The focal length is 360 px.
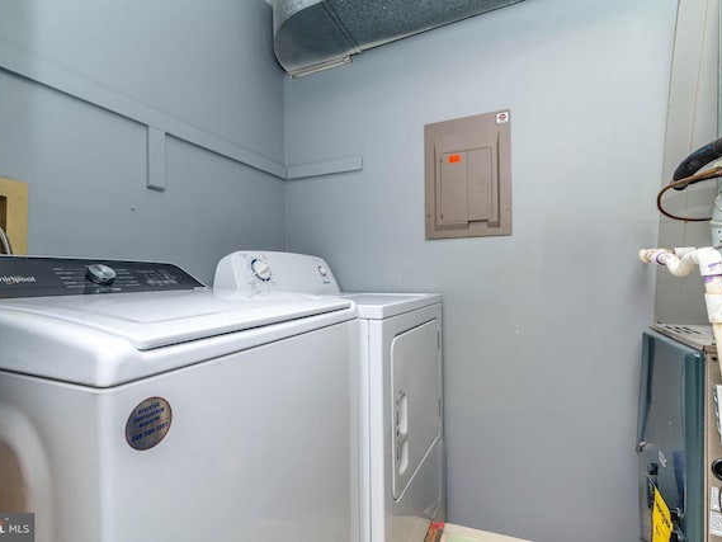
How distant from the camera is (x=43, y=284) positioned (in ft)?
2.79

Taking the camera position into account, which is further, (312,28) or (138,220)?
(312,28)

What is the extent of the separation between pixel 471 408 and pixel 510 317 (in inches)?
18.5

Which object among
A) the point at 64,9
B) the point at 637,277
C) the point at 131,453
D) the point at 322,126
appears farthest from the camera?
the point at 322,126

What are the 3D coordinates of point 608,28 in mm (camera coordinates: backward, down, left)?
(-1531, -1005, -1025)

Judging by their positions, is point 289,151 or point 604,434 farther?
point 289,151

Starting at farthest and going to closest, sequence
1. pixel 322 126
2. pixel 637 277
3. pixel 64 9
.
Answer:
pixel 322 126 > pixel 637 277 > pixel 64 9

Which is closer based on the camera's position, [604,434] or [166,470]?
[166,470]

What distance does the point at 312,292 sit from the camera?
5.57 feet

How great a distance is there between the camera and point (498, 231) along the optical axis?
1698 millimetres

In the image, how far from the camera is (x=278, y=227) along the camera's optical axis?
6.93 feet

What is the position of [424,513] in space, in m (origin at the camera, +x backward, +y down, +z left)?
(-1.42, 0.94, -0.25)

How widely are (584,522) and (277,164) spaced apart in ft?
7.37

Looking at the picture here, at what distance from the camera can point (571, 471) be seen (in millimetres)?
1577

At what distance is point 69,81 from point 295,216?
1.18 meters

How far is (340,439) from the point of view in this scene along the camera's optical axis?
0.94m

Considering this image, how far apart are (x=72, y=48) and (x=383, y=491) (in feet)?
5.53

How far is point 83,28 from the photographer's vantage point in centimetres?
117

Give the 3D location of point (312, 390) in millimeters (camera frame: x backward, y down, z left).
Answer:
(-808, 266, 108)

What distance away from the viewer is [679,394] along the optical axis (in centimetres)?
105

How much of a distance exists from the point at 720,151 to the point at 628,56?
0.73 metres

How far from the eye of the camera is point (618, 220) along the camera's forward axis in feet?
4.98

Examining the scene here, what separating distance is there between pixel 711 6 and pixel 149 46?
212cm
